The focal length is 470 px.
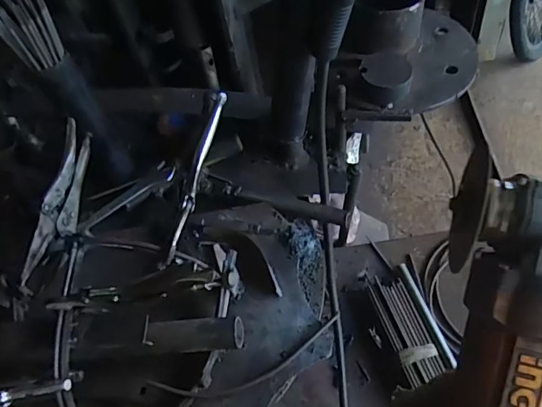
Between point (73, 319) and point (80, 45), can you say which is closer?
point (73, 319)

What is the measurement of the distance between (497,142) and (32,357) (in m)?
1.555

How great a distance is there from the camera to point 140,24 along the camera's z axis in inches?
28.08

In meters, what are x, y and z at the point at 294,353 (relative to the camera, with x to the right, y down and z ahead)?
(0.025, 0.157, 0.493)

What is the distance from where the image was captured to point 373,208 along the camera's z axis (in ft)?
5.314

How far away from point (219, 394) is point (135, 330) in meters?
0.109

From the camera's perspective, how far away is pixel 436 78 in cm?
65.8

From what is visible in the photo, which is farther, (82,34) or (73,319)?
(82,34)

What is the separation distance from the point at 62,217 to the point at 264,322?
245mm

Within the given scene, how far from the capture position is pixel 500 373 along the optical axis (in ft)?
0.922

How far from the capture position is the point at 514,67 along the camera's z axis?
182.0cm

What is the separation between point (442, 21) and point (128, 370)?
65.8 centimetres

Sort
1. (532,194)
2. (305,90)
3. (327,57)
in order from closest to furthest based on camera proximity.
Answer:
(532,194)
(327,57)
(305,90)

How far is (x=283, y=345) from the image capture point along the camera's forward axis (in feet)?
1.639

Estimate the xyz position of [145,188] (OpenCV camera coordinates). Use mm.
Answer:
(-175, -20, 658)

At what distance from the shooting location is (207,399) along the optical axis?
478 mm

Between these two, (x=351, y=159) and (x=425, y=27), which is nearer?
(x=425, y=27)

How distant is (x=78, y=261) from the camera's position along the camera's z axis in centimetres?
46.3

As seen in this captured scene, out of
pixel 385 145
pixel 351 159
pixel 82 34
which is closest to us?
pixel 351 159

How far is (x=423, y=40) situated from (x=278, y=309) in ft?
1.501

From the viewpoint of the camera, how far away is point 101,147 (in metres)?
0.641

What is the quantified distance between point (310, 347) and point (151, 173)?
0.339m

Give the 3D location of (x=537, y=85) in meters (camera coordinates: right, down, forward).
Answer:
(1.010, -0.448, 1.752)
